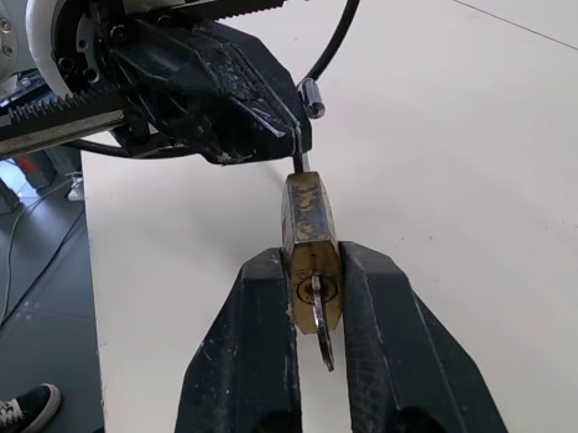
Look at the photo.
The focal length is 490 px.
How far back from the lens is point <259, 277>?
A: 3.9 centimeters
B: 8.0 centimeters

B

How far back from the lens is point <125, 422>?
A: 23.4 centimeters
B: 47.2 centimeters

A

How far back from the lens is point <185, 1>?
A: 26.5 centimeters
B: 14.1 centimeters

B

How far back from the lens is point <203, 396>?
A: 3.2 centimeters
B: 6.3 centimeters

B

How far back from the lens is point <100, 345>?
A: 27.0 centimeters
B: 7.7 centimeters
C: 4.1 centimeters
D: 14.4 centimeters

A

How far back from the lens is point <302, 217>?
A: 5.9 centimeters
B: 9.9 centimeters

B

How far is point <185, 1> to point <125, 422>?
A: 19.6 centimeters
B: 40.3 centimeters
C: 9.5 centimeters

A

